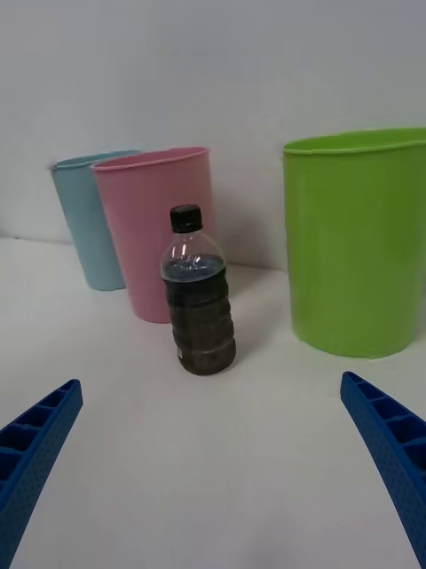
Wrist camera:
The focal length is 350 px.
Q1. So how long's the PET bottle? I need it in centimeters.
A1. ~18.5 centimetres.

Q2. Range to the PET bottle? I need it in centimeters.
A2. ~34.7 centimetres.

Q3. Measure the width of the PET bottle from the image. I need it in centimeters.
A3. ~6.5 centimetres.

